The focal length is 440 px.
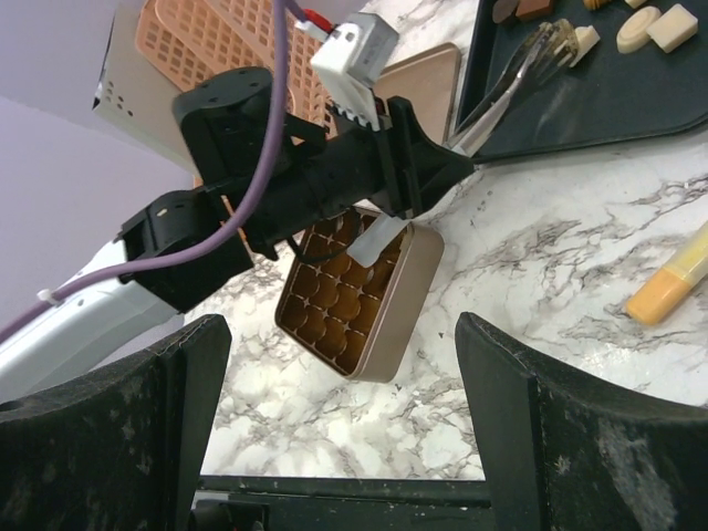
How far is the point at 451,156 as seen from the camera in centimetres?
37.8

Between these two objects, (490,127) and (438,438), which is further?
(438,438)

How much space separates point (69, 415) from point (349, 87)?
0.908 ft

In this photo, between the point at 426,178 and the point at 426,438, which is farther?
the point at 426,438

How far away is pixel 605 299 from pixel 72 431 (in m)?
0.375

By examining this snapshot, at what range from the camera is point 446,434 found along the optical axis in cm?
42.4

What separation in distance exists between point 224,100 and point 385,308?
0.259 metres

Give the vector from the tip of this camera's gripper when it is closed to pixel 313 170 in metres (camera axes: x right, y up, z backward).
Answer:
(-0.027, 0.092, -0.175)

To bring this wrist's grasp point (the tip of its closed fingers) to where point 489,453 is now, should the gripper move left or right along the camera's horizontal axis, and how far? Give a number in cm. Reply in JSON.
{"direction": "right", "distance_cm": 4.0}

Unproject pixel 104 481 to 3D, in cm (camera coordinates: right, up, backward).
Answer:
(-4.5, -3.8, -7.7)

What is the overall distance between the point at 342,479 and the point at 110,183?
32.83 inches

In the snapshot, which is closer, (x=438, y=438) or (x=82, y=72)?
(x=438, y=438)

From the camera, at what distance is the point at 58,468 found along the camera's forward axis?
6.5 centimetres

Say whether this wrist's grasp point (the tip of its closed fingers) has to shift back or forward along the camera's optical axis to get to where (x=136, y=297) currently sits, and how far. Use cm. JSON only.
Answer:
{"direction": "forward", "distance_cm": 15.5}

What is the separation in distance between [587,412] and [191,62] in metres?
0.788

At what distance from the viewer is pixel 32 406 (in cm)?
7.2

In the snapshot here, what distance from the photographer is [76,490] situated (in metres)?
0.070

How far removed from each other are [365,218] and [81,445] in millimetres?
456

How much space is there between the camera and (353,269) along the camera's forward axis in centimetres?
51.8

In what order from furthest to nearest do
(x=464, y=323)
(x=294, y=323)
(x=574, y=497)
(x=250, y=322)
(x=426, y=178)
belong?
(x=250, y=322) > (x=294, y=323) > (x=426, y=178) > (x=464, y=323) > (x=574, y=497)

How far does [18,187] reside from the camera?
83.6 cm

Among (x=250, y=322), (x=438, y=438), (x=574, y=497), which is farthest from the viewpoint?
(x=250, y=322)

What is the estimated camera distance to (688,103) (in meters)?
0.339

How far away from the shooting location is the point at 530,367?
0.092 metres

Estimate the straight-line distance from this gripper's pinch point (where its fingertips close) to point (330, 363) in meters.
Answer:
0.351

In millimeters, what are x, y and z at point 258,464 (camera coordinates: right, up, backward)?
(-145, -285, -629)

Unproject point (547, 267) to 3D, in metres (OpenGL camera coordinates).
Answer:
(0.172, 0.001, -0.391)
